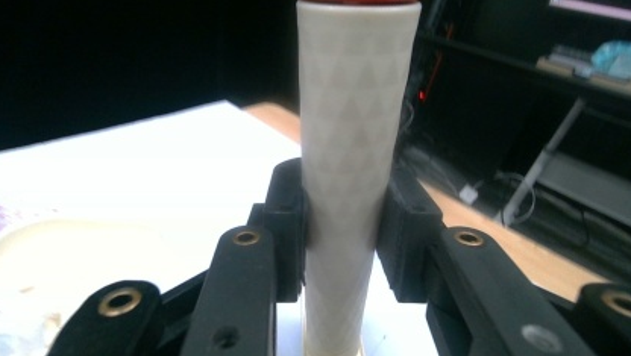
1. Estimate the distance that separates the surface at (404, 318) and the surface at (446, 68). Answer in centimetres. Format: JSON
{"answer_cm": 170.5}
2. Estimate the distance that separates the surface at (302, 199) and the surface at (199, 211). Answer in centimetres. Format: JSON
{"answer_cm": 25.9}
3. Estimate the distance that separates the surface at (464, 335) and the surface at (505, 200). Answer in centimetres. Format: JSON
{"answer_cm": 172.8}
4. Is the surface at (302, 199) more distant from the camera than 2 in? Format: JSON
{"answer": true}
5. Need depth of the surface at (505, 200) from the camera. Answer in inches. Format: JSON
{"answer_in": 61.3}
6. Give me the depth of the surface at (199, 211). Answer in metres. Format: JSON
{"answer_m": 0.316}
